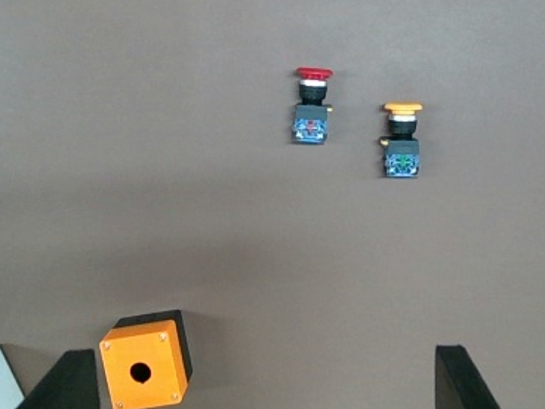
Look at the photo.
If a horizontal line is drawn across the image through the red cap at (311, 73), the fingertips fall below it.
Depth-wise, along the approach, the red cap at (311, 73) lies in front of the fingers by 17.2 inches.
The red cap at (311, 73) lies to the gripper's right.
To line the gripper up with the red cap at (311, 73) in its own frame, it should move 0.9 inches right and 3.4 inches up.
